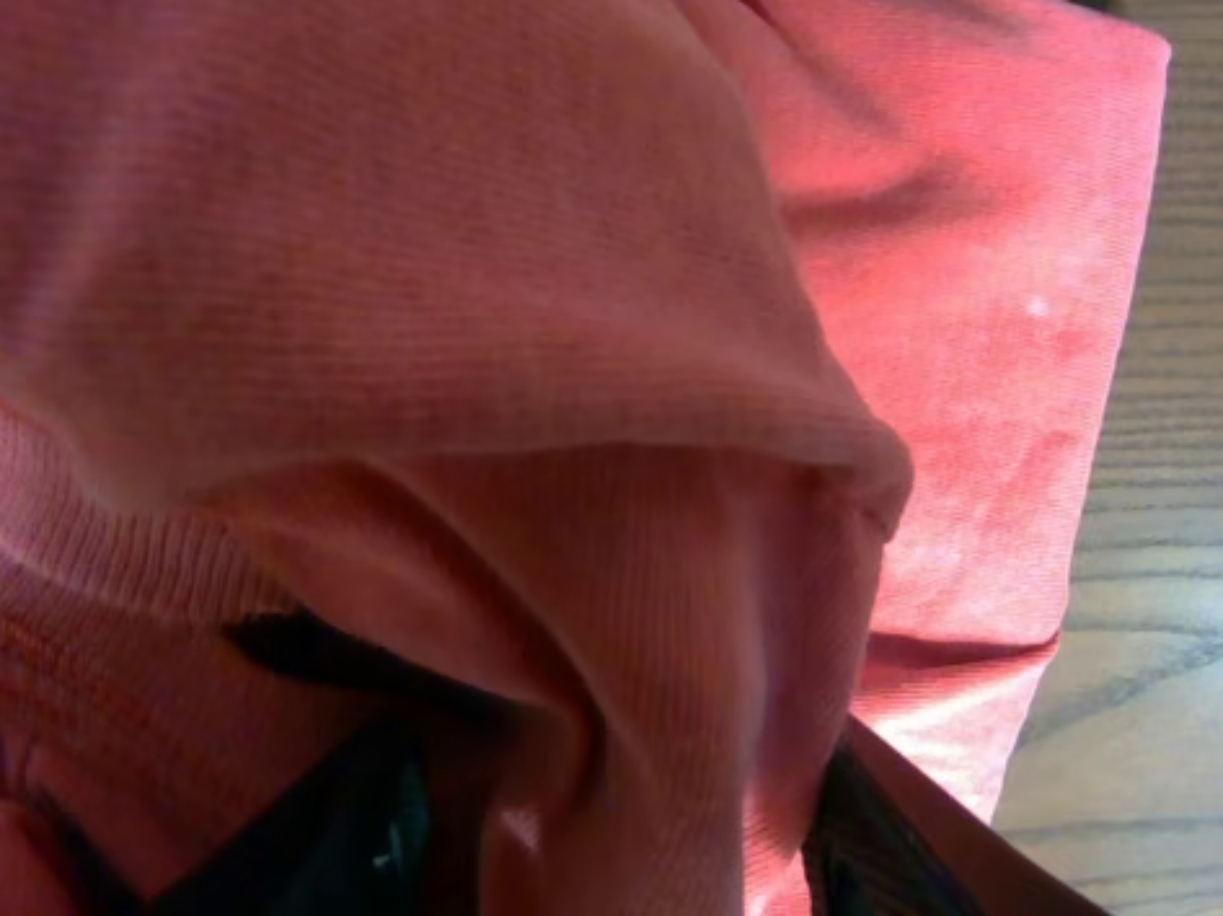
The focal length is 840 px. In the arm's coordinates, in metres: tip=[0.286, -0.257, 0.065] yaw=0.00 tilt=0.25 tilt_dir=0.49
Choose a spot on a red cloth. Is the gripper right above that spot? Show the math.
Red cloth: pixel (383, 306)
Where the gripper would land: (602, 749)
Gap right in the image ≈ -0.020 m
Gap up in the image ≈ 0.051 m
Image right, in the arm's axes = (cos(yaw), sin(yaw)) = (cos(0.00), sin(0.00)) = (1.000, 0.000)
Image up, in the arm's axes = (-sin(yaw), cos(yaw)) = (0.000, 1.000)
Move = gap right × image right + gap up × image up = -0.020 × (1.000, 0.000) + 0.051 × (0.000, 1.000) = (-0.020, 0.051) m
New position = tip + move = (0.286, -0.257) + (-0.020, 0.051) = (0.266, -0.206) m
Length of the move = √((-0.020)² + 0.051²) = 0.055 m
Lined up (within 0.02 m)? 0.055 ≥ 0.02, so no
